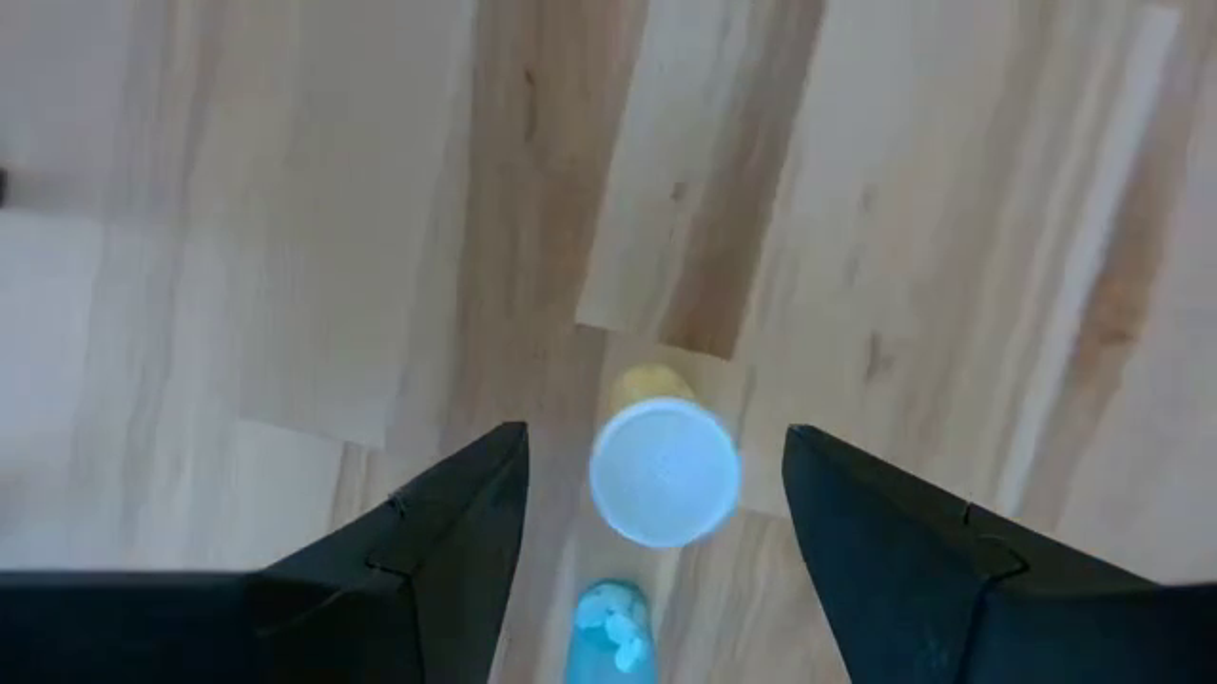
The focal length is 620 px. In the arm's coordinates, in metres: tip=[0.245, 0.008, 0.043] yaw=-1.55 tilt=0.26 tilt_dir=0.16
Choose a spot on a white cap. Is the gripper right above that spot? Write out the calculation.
White cap: at (670, 491)
Where the gripper would land: (669, 453)
Gap right in the picture ~ 0.001 m
Gap up in the picture ~ -0.007 m
Picture right, in the arm's axes = (cos(yaw), sin(yaw)) = (cos(-1.55), sin(-1.55)) = (0.021, -1.000)
Picture up, in the arm's axes = (-sin(yaw), cos(yaw)) = (1.000, 0.021)
Move = gap right * picture right + gap up * picture up = 0.001 * (0.021, -1.000) + (-0.007) * (1.000, 0.021) = (-0.007, -0.001) m
Target = tip + move = (0.245, 0.008) + (-0.007, -0.001) = (0.238, 0.007) m
Distance to move = sqrt((-0.007)**2 + (-0.001)**2) = 0.007 m
Lined up (within 0.02 m)? 0.007 < 0.02, so yes
